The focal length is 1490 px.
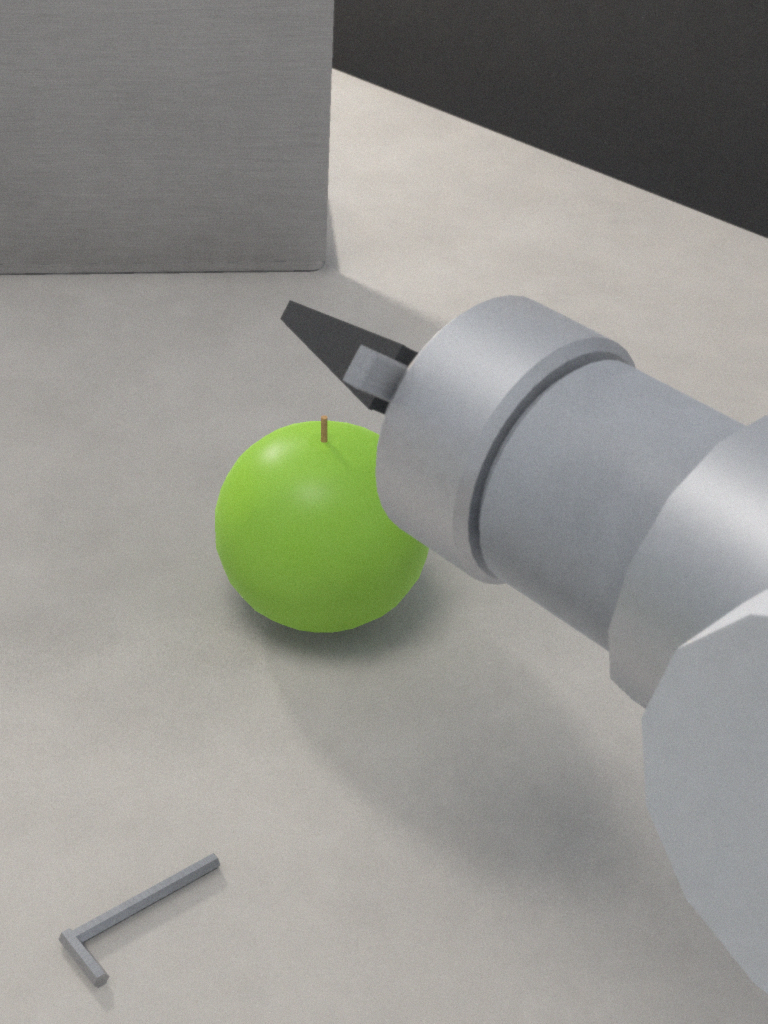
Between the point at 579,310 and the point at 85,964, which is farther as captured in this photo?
the point at 579,310

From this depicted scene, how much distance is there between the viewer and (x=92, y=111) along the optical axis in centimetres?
74.8

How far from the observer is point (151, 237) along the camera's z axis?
81.4 cm

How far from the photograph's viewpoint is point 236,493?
54.6 cm

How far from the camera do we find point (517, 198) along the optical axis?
0.941 metres

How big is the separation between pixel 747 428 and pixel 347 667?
0.268m

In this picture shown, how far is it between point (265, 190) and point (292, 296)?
0.194ft

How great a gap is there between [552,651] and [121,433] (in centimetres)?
24.1

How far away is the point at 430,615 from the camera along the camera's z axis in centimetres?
58.8

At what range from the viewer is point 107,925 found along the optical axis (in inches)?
17.84

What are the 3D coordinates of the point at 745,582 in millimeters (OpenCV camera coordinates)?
(73, 14, 298)

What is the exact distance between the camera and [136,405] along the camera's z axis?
71.5 cm

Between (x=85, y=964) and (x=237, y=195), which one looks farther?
(x=237, y=195)

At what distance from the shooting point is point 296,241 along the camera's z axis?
0.824 metres

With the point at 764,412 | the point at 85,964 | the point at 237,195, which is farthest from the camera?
the point at 237,195

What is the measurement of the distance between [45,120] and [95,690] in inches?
13.38

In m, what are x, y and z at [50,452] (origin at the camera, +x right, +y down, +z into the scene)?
(-0.152, -0.027, 0.678)

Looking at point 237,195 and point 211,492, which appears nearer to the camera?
point 211,492

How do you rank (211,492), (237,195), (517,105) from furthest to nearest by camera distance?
(517,105) → (237,195) → (211,492)

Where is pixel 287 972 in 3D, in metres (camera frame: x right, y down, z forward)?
(-0.029, 0.138, 0.445)

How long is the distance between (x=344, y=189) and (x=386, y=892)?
0.575m

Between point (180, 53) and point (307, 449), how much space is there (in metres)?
0.281

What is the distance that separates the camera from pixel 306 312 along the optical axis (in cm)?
41.2
